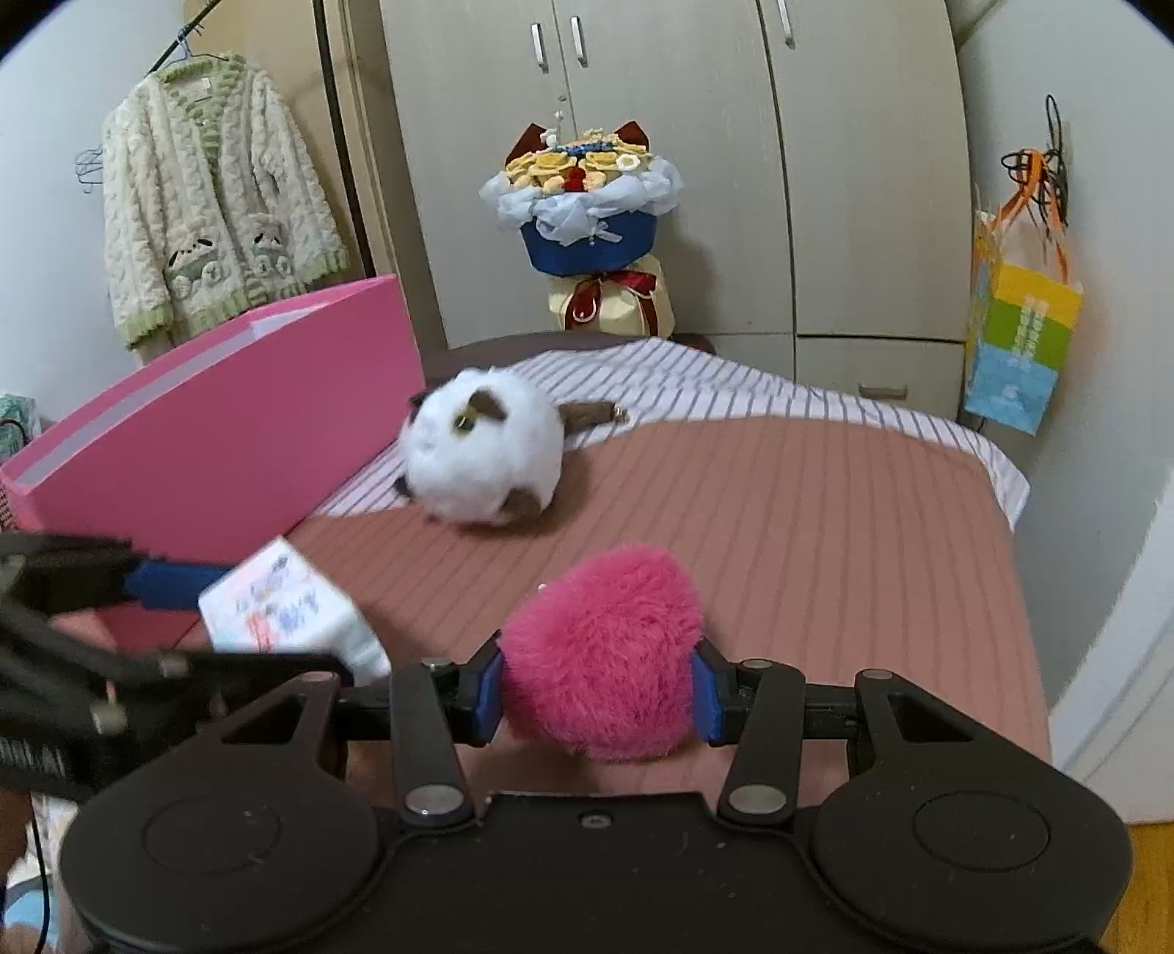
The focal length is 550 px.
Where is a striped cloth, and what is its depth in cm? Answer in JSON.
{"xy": [658, 369], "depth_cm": 43.1}
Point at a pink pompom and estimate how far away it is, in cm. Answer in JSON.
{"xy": [596, 650], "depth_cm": 12.1}
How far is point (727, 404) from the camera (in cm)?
34.1
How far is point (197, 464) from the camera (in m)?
0.22
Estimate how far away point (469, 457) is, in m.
0.21
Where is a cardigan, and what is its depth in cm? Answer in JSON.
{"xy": [218, 213], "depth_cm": 78.3}
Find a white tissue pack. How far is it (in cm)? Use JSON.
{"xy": [275, 604], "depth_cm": 14.0}
